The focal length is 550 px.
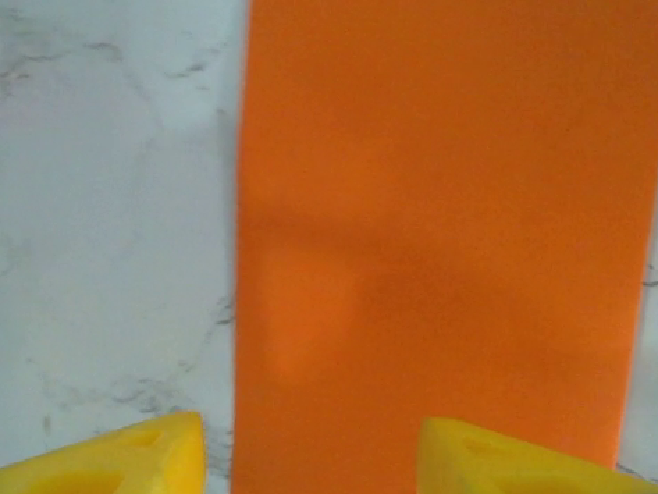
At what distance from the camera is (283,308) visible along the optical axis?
14.9 cm

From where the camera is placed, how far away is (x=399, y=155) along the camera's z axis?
0.417 ft

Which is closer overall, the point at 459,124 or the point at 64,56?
the point at 459,124

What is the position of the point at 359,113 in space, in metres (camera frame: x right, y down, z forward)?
(0.007, -0.032, 0.131)

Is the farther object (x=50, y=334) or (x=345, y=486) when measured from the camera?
(x=50, y=334)

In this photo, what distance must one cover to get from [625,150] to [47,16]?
19.3cm

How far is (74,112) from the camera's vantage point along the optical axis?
18.9 centimetres

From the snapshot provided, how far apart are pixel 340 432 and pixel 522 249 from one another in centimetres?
6.7

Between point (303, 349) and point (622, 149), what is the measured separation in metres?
0.088

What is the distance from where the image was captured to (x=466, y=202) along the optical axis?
120mm

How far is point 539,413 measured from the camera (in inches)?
4.59

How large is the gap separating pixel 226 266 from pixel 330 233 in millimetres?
37

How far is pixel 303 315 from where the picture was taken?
5.73 inches

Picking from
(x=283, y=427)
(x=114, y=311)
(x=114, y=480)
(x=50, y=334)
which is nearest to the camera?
(x=114, y=480)

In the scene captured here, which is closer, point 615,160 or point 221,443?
point 615,160

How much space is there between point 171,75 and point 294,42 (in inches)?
1.79

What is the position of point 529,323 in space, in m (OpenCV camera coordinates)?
(0.042, 0.016, 0.116)

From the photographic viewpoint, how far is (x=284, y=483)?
155 millimetres

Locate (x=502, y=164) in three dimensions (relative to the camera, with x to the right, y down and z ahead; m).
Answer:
(0.036, -0.017, 0.115)

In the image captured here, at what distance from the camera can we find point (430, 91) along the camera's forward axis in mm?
121

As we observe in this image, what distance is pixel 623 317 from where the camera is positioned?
10.6 centimetres

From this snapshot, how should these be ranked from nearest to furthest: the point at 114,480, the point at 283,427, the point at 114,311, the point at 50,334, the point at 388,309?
the point at 114,480
the point at 388,309
the point at 283,427
the point at 114,311
the point at 50,334

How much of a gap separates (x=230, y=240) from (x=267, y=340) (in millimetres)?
30
